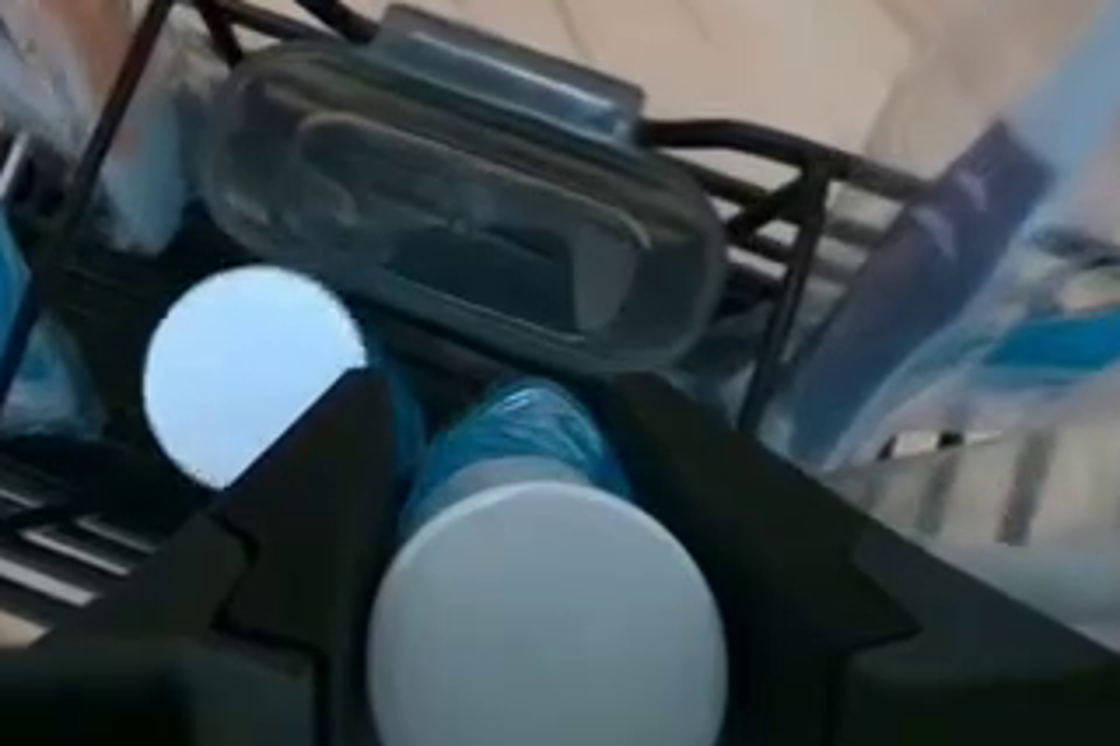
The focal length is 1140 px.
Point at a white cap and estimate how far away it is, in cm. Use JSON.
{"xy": [544, 625], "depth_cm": 6.6}
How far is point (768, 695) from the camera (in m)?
0.068
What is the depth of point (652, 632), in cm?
6.7
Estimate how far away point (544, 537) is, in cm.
6.7
